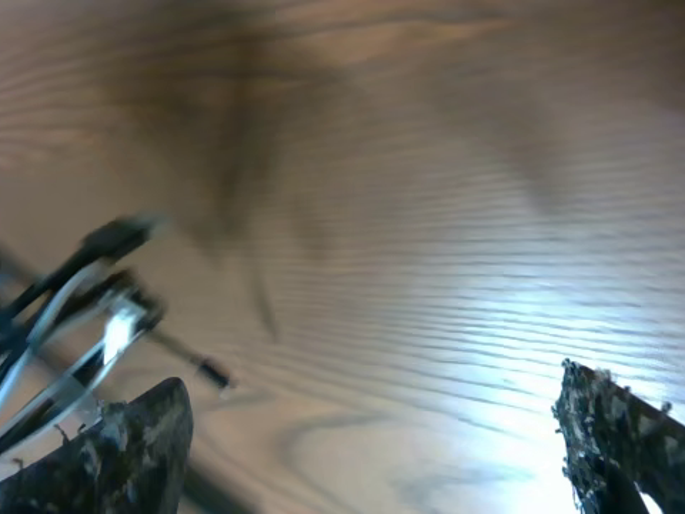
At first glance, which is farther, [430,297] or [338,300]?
[338,300]

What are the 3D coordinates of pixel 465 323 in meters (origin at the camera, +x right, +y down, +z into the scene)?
(0.056, 0.030, 0.208)

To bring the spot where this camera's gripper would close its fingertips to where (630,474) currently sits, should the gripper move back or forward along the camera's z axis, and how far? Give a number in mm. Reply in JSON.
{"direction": "back", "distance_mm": 21}

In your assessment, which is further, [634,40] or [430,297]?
[430,297]

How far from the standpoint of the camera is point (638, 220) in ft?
0.523

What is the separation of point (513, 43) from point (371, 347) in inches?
6.10

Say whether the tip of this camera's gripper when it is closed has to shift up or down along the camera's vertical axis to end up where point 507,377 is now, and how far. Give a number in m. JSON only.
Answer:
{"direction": "down", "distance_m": 0.019}

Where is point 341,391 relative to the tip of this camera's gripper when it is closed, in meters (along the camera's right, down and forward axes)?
(-0.004, 0.042, 0.169)

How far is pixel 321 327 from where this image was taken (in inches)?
10.26

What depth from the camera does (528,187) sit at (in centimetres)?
17.9

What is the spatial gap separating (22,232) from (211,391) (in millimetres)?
279

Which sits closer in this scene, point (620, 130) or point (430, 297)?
point (620, 130)

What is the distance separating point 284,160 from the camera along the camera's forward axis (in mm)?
248

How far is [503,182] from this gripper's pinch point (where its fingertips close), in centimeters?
12.6

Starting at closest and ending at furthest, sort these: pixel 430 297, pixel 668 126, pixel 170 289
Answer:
pixel 668 126, pixel 430 297, pixel 170 289

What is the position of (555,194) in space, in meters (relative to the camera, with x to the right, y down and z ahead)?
(0.082, -0.024, 0.173)

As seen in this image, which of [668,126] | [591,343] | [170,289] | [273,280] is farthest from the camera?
[170,289]

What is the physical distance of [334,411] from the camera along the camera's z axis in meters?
0.270

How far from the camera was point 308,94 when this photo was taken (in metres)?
0.229

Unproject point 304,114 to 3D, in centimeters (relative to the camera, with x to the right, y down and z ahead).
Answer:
(-1.9, -7.1, 23.3)

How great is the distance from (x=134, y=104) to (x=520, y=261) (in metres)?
0.266

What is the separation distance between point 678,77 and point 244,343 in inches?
10.30

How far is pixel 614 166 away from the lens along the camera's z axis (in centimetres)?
16.0

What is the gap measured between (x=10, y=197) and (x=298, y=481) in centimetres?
39.0

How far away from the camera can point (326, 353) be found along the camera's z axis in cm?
26.3

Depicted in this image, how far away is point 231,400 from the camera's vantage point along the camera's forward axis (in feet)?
1.075
